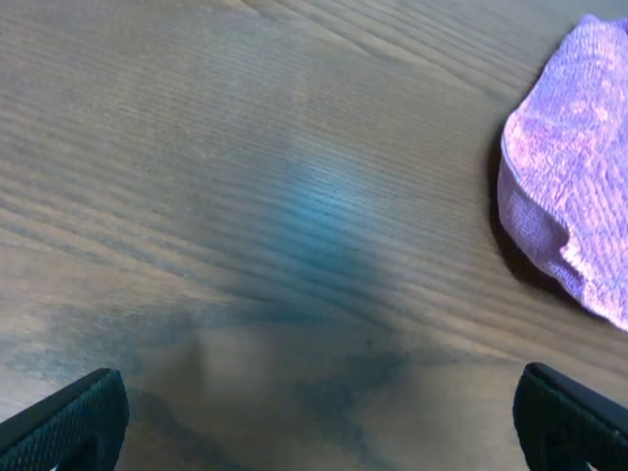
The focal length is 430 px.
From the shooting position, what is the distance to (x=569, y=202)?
0.841 ft

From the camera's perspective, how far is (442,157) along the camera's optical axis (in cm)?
25.3

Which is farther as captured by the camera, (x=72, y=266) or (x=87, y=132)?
(x=87, y=132)

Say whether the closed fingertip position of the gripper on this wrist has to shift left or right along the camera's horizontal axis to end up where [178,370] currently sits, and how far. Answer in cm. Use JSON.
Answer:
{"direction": "left", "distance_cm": 5.1}

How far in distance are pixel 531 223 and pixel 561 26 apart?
0.814 feet

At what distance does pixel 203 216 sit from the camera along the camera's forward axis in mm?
193

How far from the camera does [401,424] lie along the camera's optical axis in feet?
0.581

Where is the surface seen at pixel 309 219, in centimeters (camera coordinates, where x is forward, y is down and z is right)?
(20.8, -0.8, -0.2)

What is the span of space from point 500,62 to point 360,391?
10.48 inches

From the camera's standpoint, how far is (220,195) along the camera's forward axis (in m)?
0.200

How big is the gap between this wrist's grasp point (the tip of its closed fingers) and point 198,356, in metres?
0.085

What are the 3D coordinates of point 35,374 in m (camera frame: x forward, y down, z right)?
(0.148, 0.049, -0.098)

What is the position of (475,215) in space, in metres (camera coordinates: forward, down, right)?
(0.241, -0.011, 0.092)

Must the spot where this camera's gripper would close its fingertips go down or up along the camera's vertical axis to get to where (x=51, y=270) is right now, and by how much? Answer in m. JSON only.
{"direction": "up", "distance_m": 0.020}

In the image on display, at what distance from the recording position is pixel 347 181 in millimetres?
225

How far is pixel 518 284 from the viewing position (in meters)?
0.228

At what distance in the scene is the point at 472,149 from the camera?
264mm

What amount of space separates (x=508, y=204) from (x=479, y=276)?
0.044 m

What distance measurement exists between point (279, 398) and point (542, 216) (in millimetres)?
158

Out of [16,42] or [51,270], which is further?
[16,42]

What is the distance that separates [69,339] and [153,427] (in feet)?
0.148

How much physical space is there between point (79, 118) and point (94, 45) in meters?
0.048

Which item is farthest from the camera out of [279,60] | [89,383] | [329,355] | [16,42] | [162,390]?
[279,60]

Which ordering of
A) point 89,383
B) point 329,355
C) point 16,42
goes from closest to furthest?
point 89,383
point 329,355
point 16,42

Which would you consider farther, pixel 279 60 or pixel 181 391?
pixel 279 60

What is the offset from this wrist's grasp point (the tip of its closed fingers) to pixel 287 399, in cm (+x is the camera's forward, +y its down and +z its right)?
(7.4, 3.2, -1.0)

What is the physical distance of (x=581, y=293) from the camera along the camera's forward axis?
0.205 meters
